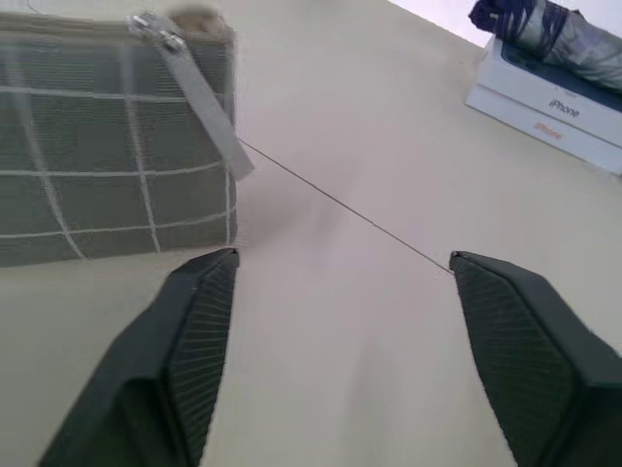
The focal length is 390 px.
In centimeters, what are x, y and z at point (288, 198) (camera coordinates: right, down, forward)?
(-1.3, -2.4, 27.7)

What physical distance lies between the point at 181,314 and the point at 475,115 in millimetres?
429

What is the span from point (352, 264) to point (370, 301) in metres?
0.028

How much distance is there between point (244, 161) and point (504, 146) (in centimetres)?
31.7

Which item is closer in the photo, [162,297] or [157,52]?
[162,297]

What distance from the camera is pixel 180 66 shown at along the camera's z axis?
14.5 centimetres

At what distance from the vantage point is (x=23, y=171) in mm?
159

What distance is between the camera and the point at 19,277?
0.195m

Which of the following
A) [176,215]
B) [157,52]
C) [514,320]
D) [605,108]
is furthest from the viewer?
[605,108]

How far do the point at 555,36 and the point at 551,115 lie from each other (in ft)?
0.252

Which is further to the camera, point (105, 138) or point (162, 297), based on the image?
point (105, 138)

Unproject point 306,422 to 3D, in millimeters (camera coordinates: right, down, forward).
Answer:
(0, 91, 184)

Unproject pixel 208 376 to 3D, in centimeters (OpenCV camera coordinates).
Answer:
(-1.9, 2.7, 7.2)

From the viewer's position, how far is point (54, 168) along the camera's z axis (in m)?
0.161

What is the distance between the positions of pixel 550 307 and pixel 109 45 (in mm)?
156

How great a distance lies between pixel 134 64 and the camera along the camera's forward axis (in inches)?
5.58

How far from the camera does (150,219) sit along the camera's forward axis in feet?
0.644

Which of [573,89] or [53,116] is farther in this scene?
[573,89]

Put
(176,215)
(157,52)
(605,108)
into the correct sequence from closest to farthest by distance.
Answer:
(157,52), (176,215), (605,108)

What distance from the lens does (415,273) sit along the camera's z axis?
258 mm

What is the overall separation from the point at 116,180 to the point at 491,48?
1.334 feet

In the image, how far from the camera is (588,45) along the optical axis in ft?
1.245

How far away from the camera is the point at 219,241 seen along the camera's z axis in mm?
230
